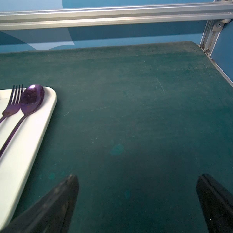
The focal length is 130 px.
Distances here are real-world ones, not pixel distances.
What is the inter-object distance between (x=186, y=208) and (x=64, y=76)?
1.118 ft

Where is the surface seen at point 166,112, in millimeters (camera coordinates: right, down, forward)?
(94, -7, 232)

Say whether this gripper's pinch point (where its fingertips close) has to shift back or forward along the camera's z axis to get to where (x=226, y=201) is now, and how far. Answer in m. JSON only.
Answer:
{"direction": "back", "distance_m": 0.032}

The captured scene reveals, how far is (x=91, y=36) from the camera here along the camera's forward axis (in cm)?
41.1

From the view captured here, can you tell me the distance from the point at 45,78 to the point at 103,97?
0.533ft

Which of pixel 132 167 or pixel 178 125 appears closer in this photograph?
pixel 132 167

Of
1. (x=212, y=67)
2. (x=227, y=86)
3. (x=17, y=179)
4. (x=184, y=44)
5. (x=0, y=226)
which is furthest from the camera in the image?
(x=184, y=44)

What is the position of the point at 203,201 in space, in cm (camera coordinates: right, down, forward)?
(6.1, 5.5, 8.4)

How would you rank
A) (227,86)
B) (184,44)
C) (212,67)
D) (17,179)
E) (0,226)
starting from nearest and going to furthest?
(0,226) → (17,179) → (227,86) → (212,67) → (184,44)

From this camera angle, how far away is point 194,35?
15.45 inches

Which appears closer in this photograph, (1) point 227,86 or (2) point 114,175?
(2) point 114,175

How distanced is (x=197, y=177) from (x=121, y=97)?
0.180m

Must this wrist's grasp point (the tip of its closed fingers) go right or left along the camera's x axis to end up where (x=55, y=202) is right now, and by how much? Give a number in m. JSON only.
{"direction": "left", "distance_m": 0.047}

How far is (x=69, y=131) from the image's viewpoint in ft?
0.746

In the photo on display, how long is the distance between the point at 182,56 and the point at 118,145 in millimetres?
308

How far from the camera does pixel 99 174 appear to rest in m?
0.179

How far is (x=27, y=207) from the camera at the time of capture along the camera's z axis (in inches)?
6.56

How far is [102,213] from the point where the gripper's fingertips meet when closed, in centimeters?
8.2

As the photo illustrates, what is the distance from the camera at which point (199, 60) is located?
1.079ft

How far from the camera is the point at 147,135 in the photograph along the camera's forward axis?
207mm

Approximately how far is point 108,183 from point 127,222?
4.5 centimetres

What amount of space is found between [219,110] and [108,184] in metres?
0.228

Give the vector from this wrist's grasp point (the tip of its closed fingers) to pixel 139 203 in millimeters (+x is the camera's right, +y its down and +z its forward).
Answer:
(14, 45, 57)

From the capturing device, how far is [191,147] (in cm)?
18.4

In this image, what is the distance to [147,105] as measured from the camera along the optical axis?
24.7 centimetres

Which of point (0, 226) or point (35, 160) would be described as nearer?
point (0, 226)

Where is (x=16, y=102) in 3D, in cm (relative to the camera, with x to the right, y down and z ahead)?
(-18.5, -2.5, 27.4)
